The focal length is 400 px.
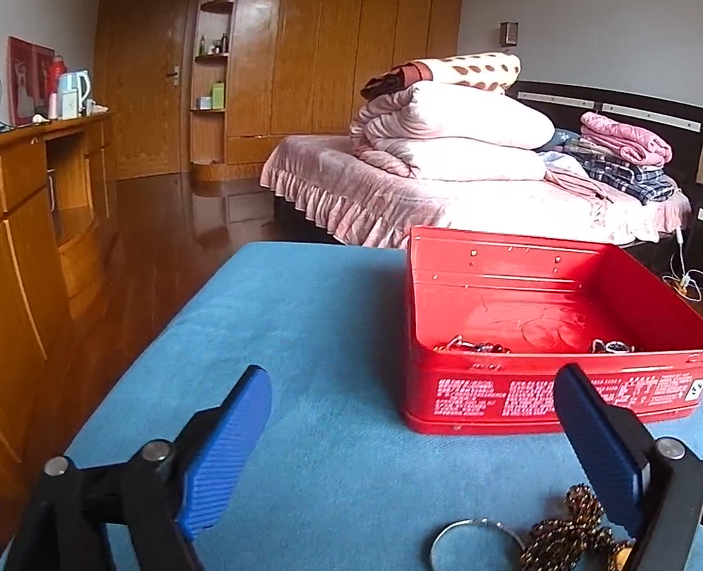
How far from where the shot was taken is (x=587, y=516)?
0.158m

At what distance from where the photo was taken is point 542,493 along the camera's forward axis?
0.190 metres

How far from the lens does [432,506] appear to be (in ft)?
0.628

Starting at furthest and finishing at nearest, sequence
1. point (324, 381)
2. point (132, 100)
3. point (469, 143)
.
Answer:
point (132, 100)
point (469, 143)
point (324, 381)

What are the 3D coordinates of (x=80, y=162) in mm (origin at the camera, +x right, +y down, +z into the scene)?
(-1262, -515, 1433)

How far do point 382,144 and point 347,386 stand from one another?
1.177 meters

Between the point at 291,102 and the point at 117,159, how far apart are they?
177.1 cm

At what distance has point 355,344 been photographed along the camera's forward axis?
333mm

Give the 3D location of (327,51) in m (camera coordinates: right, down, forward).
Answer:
(-0.273, -2.035, 3.063)

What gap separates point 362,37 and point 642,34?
2389 mm

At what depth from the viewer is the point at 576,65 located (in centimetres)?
230.9

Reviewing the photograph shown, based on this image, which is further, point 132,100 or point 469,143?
point 132,100

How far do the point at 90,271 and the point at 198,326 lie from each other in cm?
133.6

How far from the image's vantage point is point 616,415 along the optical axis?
0.074 m

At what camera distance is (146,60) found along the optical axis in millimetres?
2876

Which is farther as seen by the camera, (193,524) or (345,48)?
(345,48)

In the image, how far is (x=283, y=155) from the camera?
2.194m
